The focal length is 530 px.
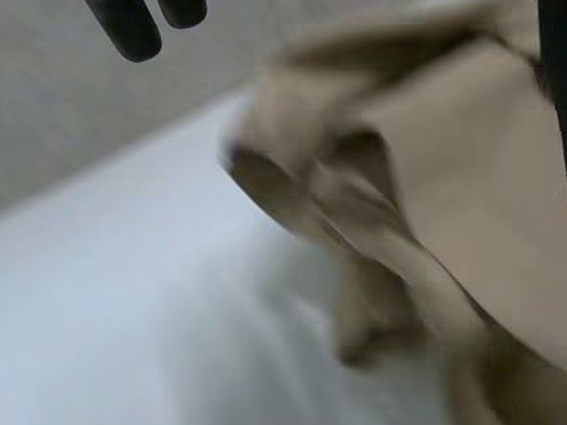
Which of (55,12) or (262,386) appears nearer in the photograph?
(262,386)

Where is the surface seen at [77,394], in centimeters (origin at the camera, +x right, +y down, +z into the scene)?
(-14.0, 12.4, 38.5)

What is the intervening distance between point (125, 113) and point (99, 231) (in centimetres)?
18.3

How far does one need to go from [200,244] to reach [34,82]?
0.312 meters

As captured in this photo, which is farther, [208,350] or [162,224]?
[162,224]

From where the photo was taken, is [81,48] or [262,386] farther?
[81,48]

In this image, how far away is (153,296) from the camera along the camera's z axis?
1.426 feet

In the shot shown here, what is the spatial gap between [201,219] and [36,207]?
0.847 ft

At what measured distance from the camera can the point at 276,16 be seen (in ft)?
2.242

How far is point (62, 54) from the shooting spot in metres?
0.616

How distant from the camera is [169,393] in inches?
14.19

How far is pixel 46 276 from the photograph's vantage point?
1.697 ft

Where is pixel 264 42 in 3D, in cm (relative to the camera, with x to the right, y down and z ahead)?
(-2.4, -22.6, 69.0)

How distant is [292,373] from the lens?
337mm

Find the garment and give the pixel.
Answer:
[488, 201]

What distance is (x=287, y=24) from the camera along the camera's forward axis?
691 mm

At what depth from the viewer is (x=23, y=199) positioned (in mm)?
667

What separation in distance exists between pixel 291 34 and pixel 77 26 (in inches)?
10.25
